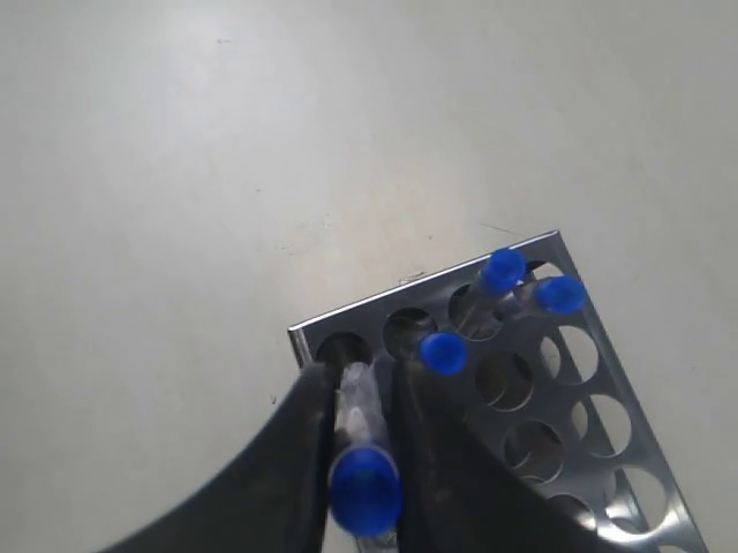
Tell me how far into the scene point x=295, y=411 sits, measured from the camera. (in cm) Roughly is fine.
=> roughly 9 cm
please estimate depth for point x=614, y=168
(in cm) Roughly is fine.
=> roughly 32 cm
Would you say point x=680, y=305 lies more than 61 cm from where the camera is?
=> no
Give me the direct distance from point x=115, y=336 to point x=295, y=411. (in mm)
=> roughly 222 mm
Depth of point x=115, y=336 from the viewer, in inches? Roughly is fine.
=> roughly 11 in
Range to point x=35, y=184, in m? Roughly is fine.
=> roughly 0.30 m
